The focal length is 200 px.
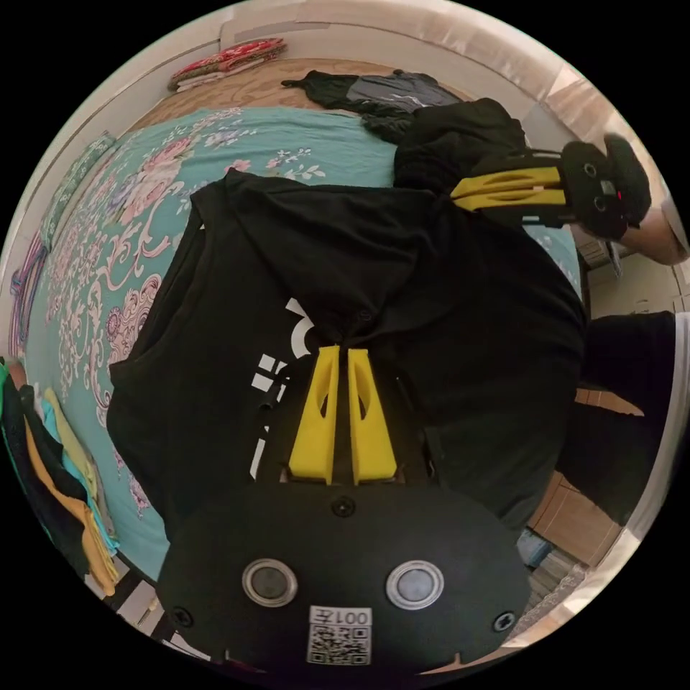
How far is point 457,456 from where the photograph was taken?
0.18 m

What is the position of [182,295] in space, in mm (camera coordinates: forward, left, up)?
(171, 180, 60)

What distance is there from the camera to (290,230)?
0.19 m

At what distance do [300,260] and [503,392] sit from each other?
0.26m

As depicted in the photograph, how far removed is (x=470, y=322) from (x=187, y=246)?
34.0 centimetres

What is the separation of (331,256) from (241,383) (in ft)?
0.50

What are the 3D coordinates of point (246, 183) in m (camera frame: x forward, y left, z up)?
(0.181, 0.126, 0.207)

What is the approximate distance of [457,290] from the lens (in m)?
0.19

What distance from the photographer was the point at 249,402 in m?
0.17

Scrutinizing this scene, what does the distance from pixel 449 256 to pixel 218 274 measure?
0.820ft

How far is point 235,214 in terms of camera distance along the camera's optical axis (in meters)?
0.18

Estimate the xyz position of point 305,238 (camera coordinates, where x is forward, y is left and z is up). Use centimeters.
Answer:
(19.6, 4.6, 12.0)

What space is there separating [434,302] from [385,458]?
6.85 inches

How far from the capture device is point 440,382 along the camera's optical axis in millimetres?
189

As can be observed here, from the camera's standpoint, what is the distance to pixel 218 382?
169 millimetres

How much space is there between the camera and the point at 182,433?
0.523 feet

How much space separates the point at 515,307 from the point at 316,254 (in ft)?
0.79

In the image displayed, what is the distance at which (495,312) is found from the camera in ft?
0.64
